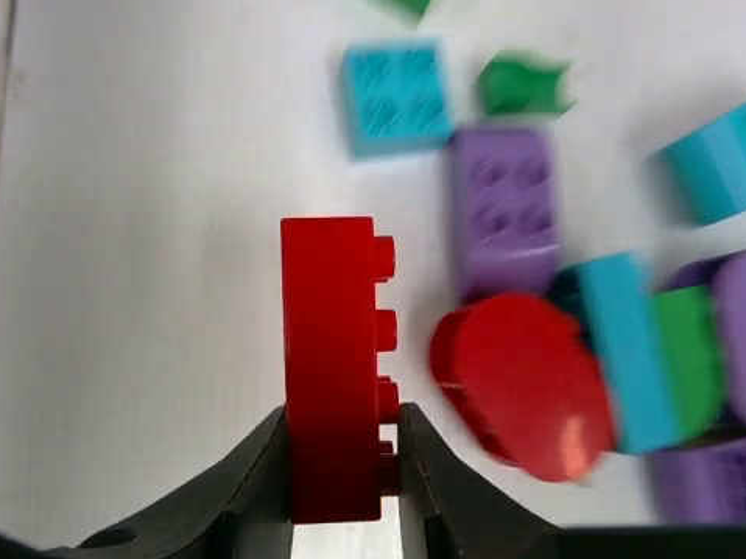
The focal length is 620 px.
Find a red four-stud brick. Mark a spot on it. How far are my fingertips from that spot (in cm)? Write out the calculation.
Where the fingertips would meet: pixel (349, 420), depth ≈ 14.9 cm
Red four-stud brick: pixel (334, 368), depth ≈ 11.9 cm
Ahead = object depth − fingertip depth = 11.9 − 14.9 = -3.0 cm
Right of the fingertips ≈ -0.2 cm
Down from the fingertips ≈ -1.4 cm
Distance = √(ahead² + right² + down²) = √((-3.0)² + (-0.2)² + (-1.4)²) = 3.3 cm
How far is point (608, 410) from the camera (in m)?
0.193
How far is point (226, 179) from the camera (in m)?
0.207
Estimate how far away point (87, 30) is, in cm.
20.2
